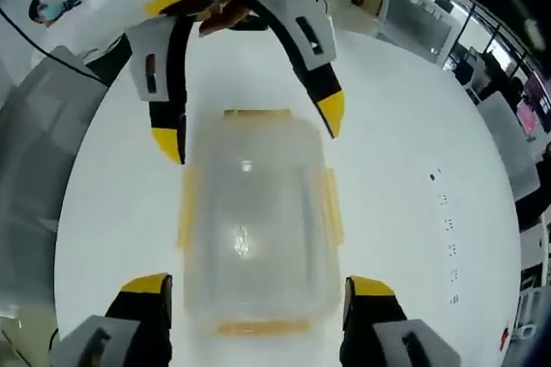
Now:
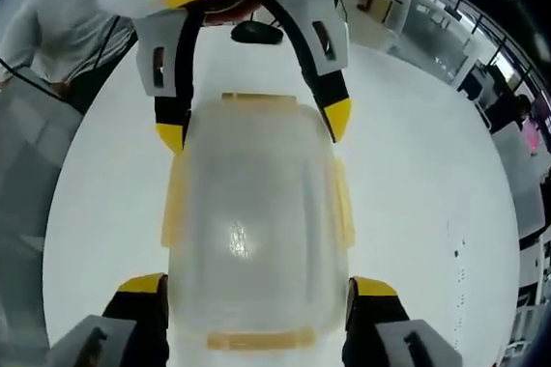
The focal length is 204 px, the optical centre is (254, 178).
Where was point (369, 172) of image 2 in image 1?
hidden
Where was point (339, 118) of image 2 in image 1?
moved
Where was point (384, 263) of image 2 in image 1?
[355, 166]
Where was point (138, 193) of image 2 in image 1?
hidden
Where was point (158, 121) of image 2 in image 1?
moved
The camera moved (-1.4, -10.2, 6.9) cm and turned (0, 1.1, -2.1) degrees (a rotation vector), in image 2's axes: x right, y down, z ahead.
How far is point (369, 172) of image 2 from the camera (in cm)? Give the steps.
In image 1: hidden, so can't triangulate
Depth by eye ~ 21.9 cm
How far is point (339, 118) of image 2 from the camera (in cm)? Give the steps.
In image 1: it moved, so can't triangulate
Depth by eye ~ 13.2 cm
